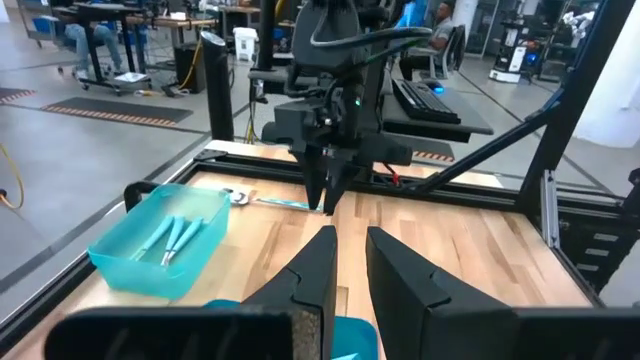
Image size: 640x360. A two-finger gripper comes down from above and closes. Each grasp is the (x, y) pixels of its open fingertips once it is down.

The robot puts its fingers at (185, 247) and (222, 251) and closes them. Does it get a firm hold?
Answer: Yes

